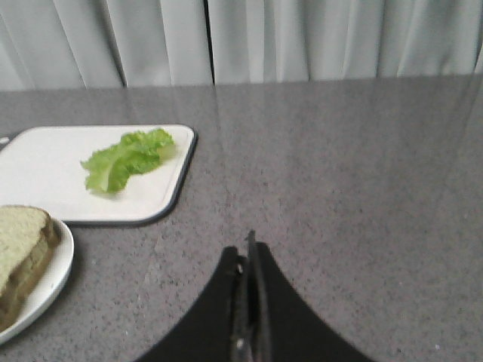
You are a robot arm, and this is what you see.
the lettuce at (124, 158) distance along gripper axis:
400 mm
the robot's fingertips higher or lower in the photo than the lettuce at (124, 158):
lower
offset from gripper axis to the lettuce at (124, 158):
left by 167 mm and down by 96 mm
